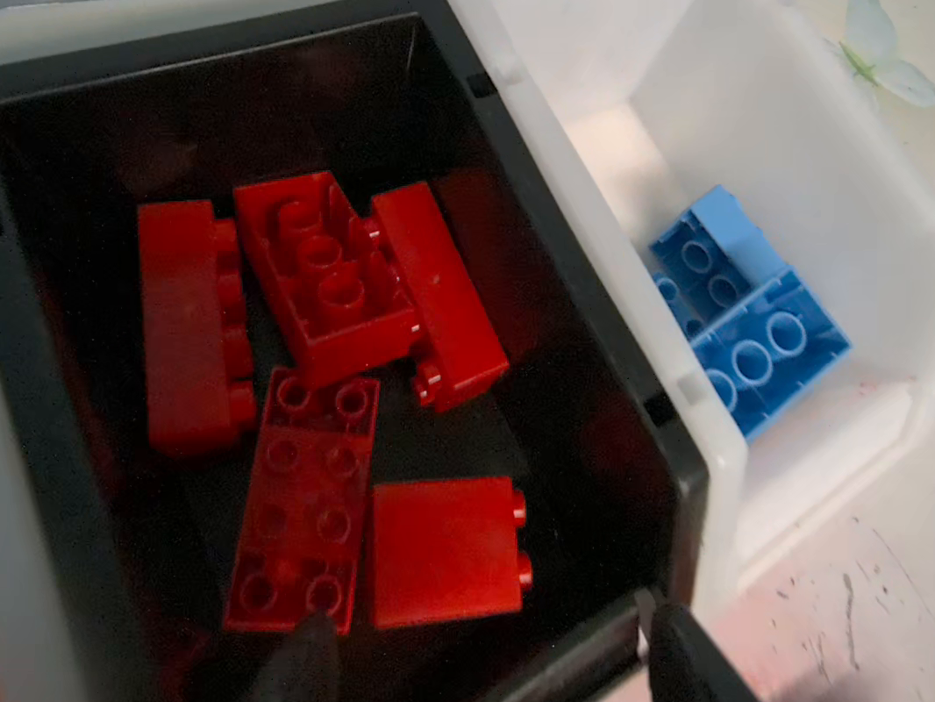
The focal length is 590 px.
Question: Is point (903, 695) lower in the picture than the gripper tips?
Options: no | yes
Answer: yes

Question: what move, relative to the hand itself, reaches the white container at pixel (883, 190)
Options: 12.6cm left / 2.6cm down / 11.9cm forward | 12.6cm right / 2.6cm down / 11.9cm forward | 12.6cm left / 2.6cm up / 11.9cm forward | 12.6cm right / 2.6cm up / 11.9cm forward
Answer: 12.6cm right / 2.6cm up / 11.9cm forward

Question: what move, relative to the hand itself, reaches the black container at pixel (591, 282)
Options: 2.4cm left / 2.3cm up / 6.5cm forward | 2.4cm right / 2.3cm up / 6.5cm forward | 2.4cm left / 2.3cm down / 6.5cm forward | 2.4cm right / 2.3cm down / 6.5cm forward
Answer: 2.4cm right / 2.3cm up / 6.5cm forward

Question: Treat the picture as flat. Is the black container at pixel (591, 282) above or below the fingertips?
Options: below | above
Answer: above

